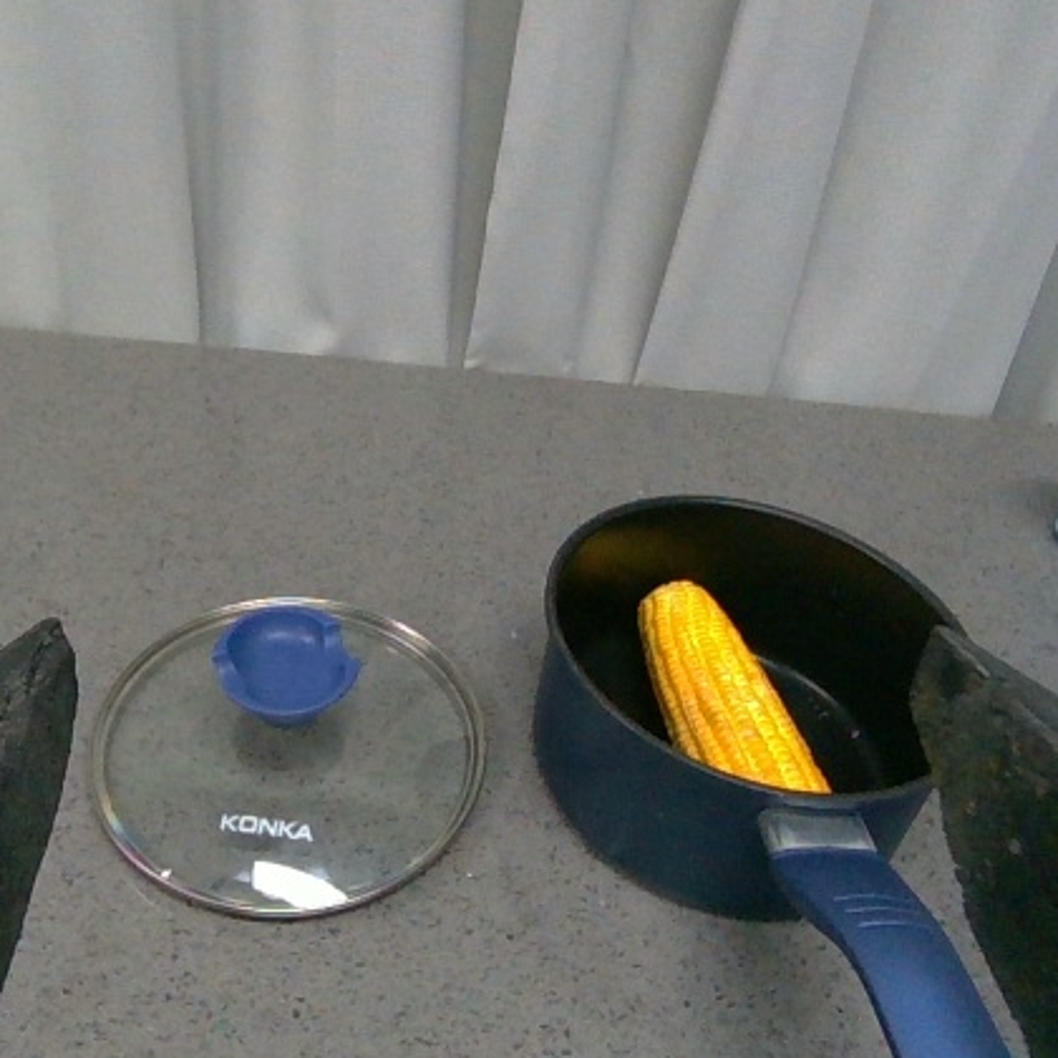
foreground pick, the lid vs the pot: the pot
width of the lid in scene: 6.6 inches
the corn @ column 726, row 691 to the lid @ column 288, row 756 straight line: 7.2 inches
